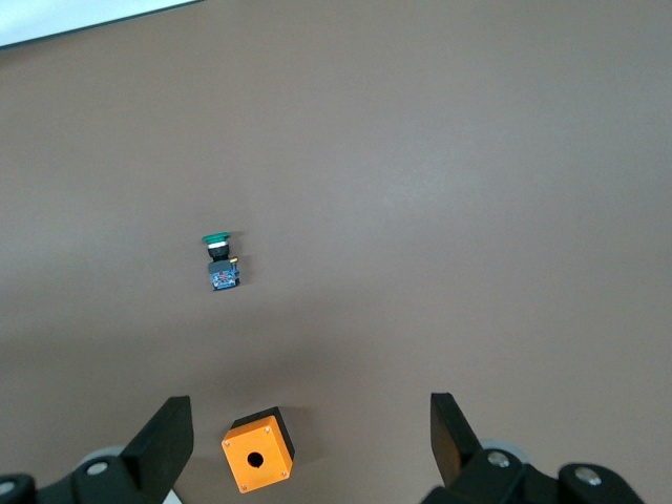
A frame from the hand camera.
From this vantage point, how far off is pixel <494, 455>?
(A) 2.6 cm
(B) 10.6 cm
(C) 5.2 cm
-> (B) 10.6 cm
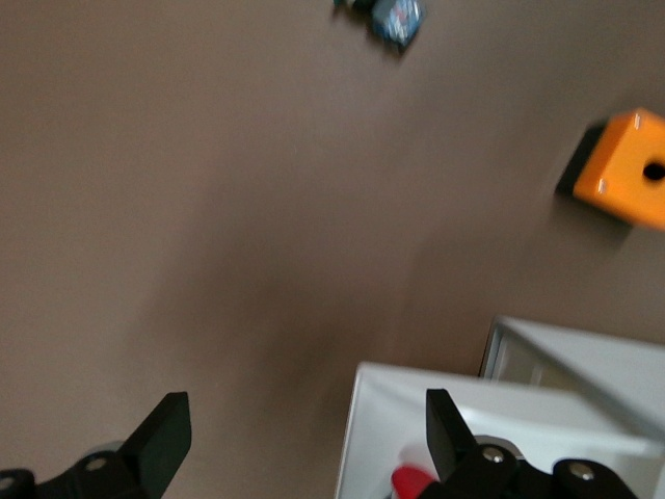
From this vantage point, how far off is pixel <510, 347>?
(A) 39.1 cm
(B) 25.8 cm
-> (A) 39.1 cm
